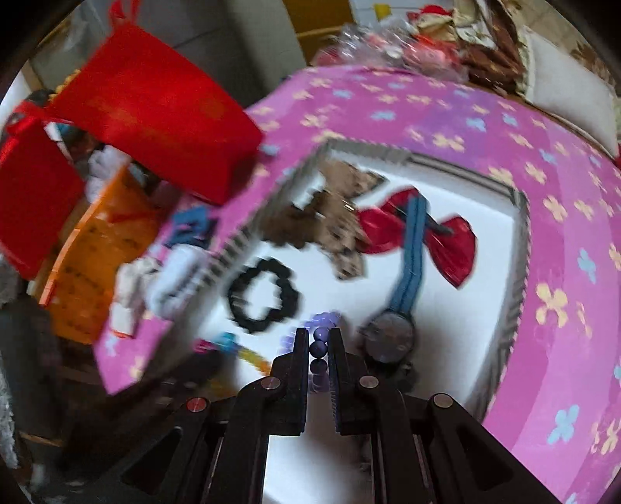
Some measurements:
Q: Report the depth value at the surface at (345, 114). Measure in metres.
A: The surface at (345, 114) sits about 0.334 metres away.
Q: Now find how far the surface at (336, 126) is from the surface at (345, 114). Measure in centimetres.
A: About 4.8 centimetres.
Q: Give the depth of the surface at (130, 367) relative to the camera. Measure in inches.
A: Estimated at 8.1 inches.
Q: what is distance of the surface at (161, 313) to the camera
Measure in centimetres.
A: About 19.7 centimetres.
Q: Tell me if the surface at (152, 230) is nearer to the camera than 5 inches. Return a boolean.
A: False
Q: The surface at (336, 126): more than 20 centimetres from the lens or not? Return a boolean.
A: True
